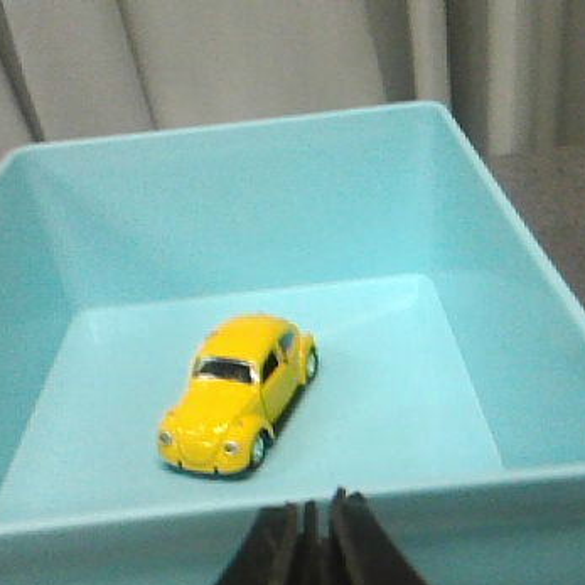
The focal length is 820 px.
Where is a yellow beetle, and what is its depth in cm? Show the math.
Location: (248, 371)
Edge pixels: (192, 370), (277, 421)
Size in the image = √((277 − 192)² + (421 − 370)²) = 99 px
True size ≈ 4.5 cm
Distance from the camera = focal length × true size / size in the image = 820 × 4.5 / 99 = 37.3 cm
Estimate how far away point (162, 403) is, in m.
0.412
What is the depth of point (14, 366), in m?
0.404
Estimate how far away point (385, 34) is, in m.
0.645
